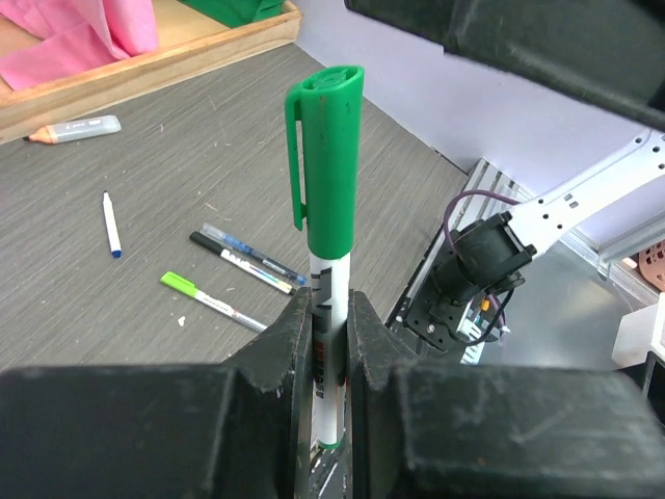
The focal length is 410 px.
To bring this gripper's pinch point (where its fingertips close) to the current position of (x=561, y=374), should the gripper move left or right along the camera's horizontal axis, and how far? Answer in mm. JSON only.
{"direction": "right", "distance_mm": 22}

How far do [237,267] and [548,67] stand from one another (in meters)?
0.44

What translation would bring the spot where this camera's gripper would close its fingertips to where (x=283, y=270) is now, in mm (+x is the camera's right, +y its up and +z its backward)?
(-58, -7, -350)

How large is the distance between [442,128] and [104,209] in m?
0.58

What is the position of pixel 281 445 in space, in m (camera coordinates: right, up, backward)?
(-0.008, -0.029, -0.061)

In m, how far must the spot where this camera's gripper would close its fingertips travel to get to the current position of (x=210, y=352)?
0.32

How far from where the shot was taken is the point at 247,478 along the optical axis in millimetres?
53

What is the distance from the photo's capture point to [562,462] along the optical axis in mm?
30

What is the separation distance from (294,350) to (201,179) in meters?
0.48

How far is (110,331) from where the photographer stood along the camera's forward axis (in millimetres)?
406

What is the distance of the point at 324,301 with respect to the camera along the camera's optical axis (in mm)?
105

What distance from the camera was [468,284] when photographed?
52.3 cm

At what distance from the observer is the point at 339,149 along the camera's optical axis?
0.08 meters

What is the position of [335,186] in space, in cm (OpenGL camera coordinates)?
(0.1, 1.3, -8.3)

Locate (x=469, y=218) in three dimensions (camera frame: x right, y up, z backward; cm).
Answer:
(22.5, 5.3, -66.9)

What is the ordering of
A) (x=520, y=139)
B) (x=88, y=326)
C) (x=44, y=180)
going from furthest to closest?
(x=520, y=139), (x=44, y=180), (x=88, y=326)

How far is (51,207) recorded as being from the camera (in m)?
0.44

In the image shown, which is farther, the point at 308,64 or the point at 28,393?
the point at 308,64

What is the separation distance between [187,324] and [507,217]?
0.38 m

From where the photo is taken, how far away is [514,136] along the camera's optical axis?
0.70 metres

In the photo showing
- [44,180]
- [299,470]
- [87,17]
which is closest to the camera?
[299,470]

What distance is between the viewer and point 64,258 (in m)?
0.42

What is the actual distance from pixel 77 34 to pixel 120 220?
0.27 metres

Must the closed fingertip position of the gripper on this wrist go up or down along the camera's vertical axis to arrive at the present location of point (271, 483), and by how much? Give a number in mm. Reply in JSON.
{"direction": "down", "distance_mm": 21}

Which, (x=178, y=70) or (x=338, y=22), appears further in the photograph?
(x=338, y=22)

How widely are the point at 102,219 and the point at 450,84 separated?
22.71 inches

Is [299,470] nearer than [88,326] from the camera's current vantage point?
Yes
